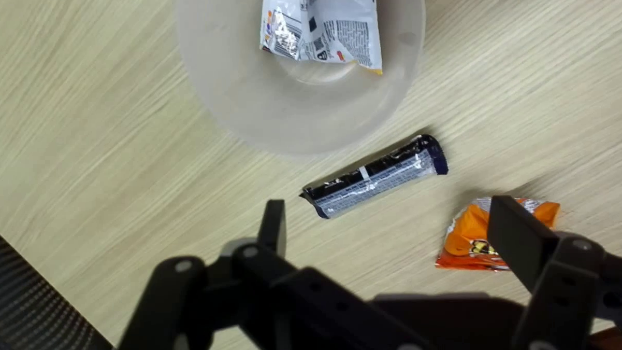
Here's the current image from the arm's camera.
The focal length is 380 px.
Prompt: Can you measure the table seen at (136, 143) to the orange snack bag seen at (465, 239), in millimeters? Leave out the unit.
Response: 398

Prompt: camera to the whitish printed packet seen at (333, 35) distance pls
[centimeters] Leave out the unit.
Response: 34.6

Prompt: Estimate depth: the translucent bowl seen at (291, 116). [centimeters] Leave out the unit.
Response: 37.9

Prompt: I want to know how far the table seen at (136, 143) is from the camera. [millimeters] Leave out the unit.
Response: 478

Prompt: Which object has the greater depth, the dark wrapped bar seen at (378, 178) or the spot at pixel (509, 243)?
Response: dark wrapped bar seen at (378, 178)

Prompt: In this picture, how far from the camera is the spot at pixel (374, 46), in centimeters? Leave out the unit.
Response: 33.0

